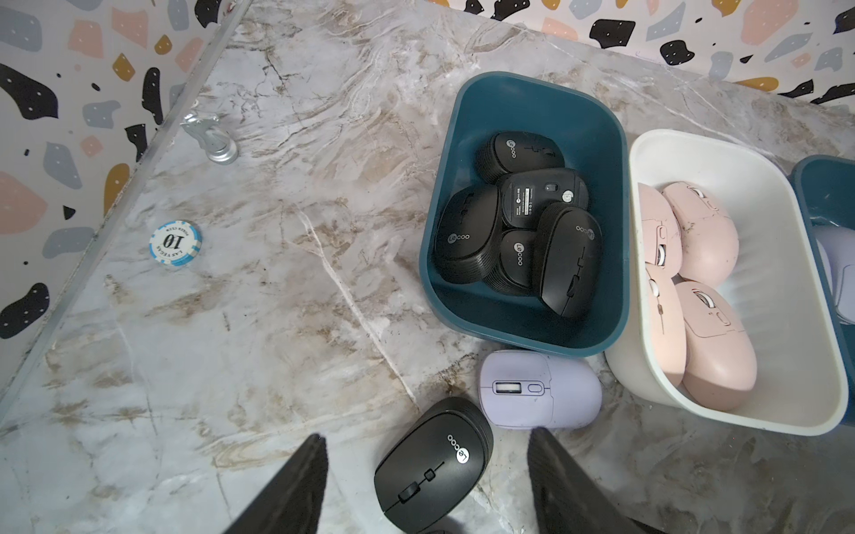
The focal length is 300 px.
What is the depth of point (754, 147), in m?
0.387
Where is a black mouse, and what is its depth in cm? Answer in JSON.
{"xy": [432, 468], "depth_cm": 21.6}
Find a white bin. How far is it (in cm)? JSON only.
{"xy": [773, 290], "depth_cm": 27.8}
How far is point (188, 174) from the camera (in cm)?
30.0
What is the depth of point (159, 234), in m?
0.273
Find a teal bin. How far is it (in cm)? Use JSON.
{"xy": [503, 101], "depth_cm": 30.6}
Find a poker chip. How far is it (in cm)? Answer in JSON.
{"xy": [176, 240], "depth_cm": 27.3}
